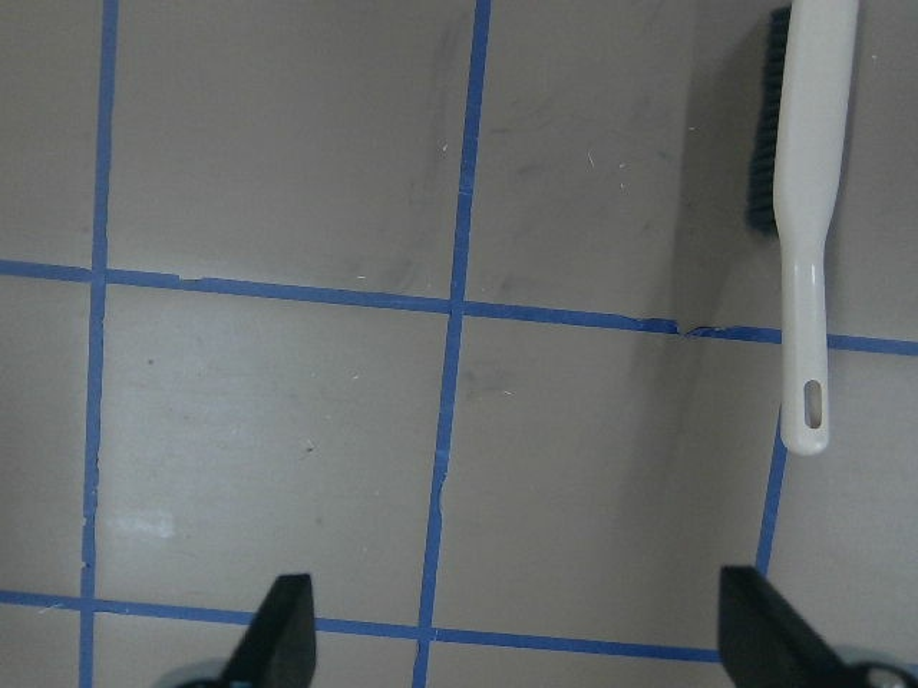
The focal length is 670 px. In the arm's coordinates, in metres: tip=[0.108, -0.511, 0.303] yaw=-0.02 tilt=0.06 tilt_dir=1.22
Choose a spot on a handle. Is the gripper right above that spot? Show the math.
Handle: at (805, 409)
Where the gripper would land: (475, 407)
Offset right in the picture: about 0.184 m
Offset up in the picture: about 0.008 m
Picture right, in the arm's axes = (cos(yaw), sin(yaw)) = (cos(-0.02), sin(-0.02)) = (1.000, -0.020)
Picture up, in the arm's axes = (-sin(yaw), cos(yaw)) = (0.020, 1.000)
Move = offset right * picture right + offset up * picture up = 0.184 * (1.000, -0.020) + 0.008 * (0.020, 1.000) = (0.184, 0.004) m
New position = tip + move = (0.108, -0.511) + (0.184, 0.004) = (0.292, -0.507) m
Length of the move = sqrt(0.184^2 + 0.004^2) = 0.184 m
Lined up (within 0.02 m)? 0.184 >= 0.02, so no
